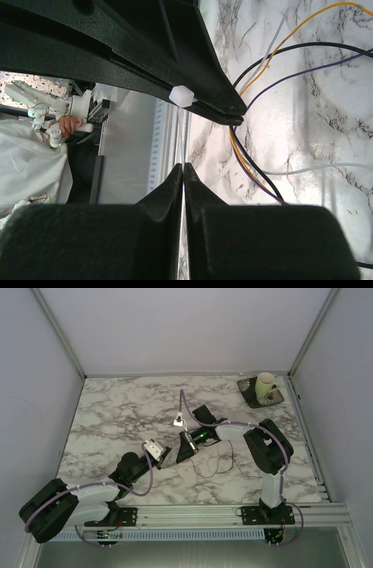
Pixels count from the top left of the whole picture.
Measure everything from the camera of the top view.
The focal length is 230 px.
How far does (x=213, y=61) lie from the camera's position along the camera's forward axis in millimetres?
113

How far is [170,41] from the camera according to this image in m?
0.106

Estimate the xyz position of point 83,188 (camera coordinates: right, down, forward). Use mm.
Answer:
(-426, 193, 927)

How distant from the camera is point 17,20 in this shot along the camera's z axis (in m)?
0.098

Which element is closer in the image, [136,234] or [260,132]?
[136,234]

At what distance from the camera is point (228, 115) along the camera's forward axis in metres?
0.097

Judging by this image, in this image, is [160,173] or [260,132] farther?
[160,173]

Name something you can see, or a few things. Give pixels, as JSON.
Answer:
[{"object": "wires", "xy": [246, 169]}]

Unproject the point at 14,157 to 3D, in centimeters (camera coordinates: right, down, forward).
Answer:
(-65.1, 6.2, 85.0)

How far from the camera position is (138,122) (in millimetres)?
506

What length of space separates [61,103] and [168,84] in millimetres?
970

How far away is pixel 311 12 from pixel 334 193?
152mm

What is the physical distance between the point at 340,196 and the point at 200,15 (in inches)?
5.82

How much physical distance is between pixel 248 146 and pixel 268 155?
27 millimetres

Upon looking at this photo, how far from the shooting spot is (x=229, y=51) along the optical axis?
0.280 metres

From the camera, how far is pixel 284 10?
220 mm

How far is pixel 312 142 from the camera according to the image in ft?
0.580

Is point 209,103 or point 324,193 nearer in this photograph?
point 209,103
